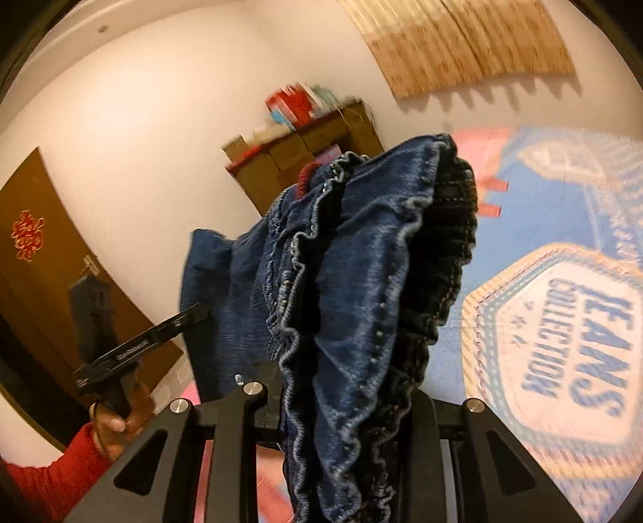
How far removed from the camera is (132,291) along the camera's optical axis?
4.805 ft

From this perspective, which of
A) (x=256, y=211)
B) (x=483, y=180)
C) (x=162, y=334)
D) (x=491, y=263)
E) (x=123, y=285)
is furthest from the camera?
(x=256, y=211)

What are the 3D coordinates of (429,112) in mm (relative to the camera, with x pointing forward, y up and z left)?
(1539, 1328, -862)

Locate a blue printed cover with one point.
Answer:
[543,193]

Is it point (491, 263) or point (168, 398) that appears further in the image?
point (168, 398)

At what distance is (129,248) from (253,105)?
1593 millimetres

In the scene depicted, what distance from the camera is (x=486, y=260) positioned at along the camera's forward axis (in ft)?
1.02

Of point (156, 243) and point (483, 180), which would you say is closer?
point (483, 180)

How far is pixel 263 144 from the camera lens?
1333mm

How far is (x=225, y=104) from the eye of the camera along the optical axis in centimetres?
161.3

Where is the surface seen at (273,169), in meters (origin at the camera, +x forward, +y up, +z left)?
(1.419, 0.668, 0.313)

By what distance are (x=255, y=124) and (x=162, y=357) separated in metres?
2.07

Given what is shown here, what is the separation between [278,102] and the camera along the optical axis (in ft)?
5.62

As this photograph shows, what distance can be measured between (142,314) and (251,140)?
1545mm

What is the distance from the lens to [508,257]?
0.970ft

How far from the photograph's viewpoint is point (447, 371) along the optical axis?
9.30 inches

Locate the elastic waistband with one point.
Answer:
[361, 282]

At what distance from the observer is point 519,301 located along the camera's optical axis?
0.24 meters

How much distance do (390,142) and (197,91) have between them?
1.81 metres
